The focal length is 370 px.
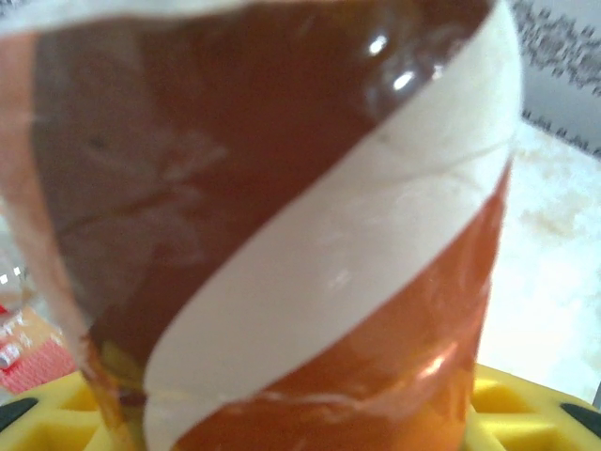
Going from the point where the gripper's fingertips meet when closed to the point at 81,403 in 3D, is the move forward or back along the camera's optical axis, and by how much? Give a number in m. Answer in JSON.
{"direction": "back", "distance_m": 0.029}

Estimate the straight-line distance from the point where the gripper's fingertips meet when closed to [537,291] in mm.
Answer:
380

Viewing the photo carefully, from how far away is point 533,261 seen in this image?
1.306 feet

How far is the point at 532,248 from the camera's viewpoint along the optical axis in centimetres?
40.8

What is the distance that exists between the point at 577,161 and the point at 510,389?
559mm

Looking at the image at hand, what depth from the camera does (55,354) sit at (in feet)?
0.86

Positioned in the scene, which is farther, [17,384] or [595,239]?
[595,239]

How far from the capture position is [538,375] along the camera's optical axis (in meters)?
0.33

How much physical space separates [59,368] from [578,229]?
1.768 ft

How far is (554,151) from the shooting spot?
1.646ft

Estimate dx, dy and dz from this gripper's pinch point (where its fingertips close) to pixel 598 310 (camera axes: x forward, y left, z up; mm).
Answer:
(277, -308, -49)

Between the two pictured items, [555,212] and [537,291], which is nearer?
[537,291]

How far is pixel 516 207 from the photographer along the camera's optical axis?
44.0cm

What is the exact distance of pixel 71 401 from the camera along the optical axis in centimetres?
6.3

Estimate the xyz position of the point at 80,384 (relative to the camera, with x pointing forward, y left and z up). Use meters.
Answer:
(0.069, 0.040, -0.029)

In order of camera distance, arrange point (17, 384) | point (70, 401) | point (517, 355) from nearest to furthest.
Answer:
point (70, 401), point (17, 384), point (517, 355)

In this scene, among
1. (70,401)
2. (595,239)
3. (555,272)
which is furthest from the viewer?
(595,239)

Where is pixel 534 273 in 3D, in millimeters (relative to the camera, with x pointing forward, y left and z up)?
(389, -256, -48)

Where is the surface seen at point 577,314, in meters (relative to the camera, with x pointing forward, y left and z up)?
(0.367, -0.284, -0.086)

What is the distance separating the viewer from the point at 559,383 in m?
0.33

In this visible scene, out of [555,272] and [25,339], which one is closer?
[25,339]

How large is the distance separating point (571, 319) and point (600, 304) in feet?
0.14

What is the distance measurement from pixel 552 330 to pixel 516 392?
0.36 m

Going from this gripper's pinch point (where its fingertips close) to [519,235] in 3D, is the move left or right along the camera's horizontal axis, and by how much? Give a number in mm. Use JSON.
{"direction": "right", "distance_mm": 256}

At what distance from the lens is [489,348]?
0.34 meters

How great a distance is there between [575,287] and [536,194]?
0.12 meters

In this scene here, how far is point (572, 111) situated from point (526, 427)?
2.157 ft
